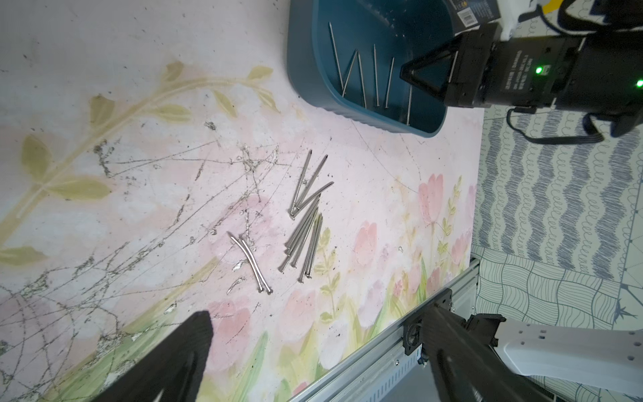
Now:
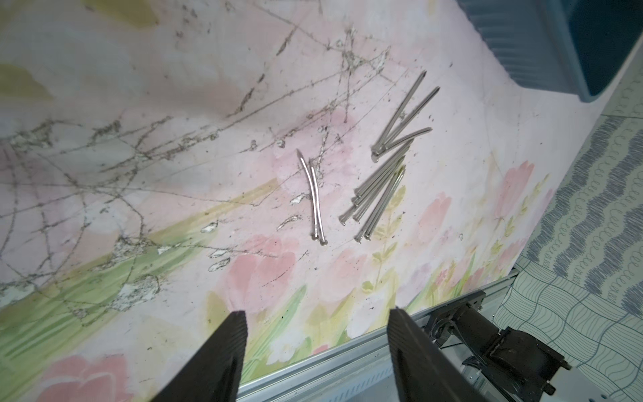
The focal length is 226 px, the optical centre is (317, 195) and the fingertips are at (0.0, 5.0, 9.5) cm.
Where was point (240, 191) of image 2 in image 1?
[189, 274]
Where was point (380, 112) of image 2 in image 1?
[286, 186]
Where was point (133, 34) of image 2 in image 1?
[96, 203]
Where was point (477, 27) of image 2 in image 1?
[338, 114]
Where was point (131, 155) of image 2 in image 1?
[103, 276]
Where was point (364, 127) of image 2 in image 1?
[277, 199]
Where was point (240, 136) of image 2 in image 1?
[181, 237]
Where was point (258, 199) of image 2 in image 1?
[205, 276]
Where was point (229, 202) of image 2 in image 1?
[182, 285]
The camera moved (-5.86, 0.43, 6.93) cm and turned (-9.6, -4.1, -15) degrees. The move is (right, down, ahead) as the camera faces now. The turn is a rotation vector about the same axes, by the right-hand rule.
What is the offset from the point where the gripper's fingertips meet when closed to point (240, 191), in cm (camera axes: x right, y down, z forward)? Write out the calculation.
Same point in image 1: (189, 274)
Lens distortion: small
With the camera's turn undone = (189, 274) rotated by (9.6, 4.1, 15) degrees = (203, 201)
Shift in x = 203 - 240 = -37 px
Pixels from centre = 203 - 317 = -114 px
Depth = (focal length * move right - pixels from centre * move ahead) / shift = (226 * (-5.86) - (-114) * 6.93) / (-37) = (-1324.36 - (-790.02)) / (-37) = -534.34 / (-37) = 14.4 cm
Right of the camera = (x - centre x) * depth / focal length = (240 - 317) * 14.4 / 226 = -4.9 cm
Down from the camera = (y - centre y) * depth / focal length = (191 - 195) * 14.4 / 226 = -0.3 cm
Offset = (right, down, depth) - fingertips = (-4.9, -0.3, 14.4) - (0.0, 5.0, 9.5) = (-4.9, -5.3, 4.9) cm
Between the fingers? no
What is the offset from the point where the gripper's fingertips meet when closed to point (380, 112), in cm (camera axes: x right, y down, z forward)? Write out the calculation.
Same point in image 1: (286, 186)
Lens distortion: small
With the camera's turn undone = (286, 186) rotated by (9.6, 4.1, 15) degrees = (310, 142)
Shift in x = 310 - 380 = -70 px
Pixels from centre = 310 - 317 = -7 px
Depth = (focal length * move right - pixels from centre * move ahead) / shift = (226 * (-5.86) - (-7) * 6.93) / (-70) = (-1324.36 - (-48.51)) / (-70) = -1275.85 / (-70) = 18.2 cm
Right of the camera ~ 5.1 cm
Down from the camera ~ -6.3 cm
Offset = (right, down, depth) - fingertips = (5.1, -6.3, 18.2) - (0.0, 5.0, 9.5) = (5.1, -11.3, 8.7) cm
Between the fingers? no
